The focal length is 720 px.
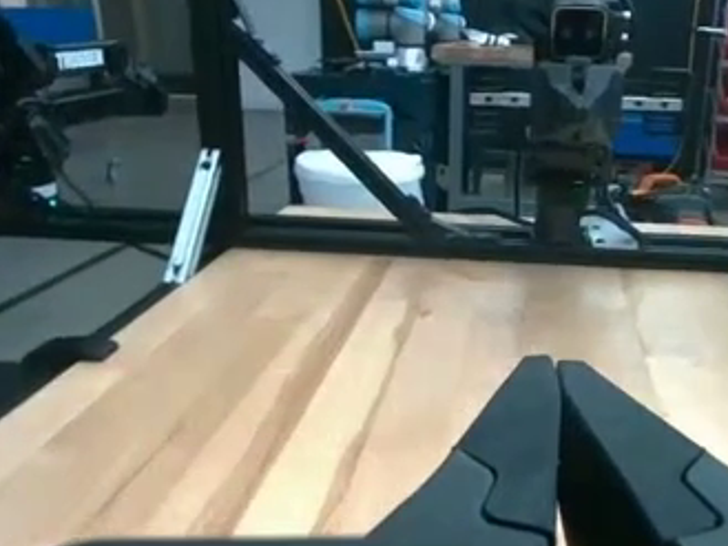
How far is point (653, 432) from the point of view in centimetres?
7.6

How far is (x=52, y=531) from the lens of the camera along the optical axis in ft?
1.26

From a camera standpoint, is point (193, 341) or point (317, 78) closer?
point (193, 341)

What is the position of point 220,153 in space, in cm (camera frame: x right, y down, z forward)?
(-14.7, -12.6, 79.0)

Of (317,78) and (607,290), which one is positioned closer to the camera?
(607,290)

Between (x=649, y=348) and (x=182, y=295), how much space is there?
1.377ft

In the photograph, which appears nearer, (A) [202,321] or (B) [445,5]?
(A) [202,321]

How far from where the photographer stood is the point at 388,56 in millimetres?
2844

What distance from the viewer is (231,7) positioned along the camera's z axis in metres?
0.74

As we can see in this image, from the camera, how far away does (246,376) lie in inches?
20.84

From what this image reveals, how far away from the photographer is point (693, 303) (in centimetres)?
62.8

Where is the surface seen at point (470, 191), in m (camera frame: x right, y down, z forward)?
(0.456, -0.347, 3.005)

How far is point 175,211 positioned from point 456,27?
2.54m

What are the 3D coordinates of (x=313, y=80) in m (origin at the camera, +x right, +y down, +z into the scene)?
(-0.188, -0.758, 2.881)

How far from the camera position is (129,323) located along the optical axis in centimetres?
63.1

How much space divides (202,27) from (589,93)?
40.7cm

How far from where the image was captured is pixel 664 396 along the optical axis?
47.3cm

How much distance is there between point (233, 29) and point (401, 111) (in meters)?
2.13

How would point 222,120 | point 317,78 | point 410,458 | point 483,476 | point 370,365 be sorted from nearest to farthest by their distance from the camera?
1. point 483,476
2. point 410,458
3. point 370,365
4. point 222,120
5. point 317,78

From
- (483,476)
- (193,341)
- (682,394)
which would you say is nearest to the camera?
(483,476)

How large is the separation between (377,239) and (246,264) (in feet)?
0.45

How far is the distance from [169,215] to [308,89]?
2121 millimetres

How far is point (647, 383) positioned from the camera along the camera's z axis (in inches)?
19.36
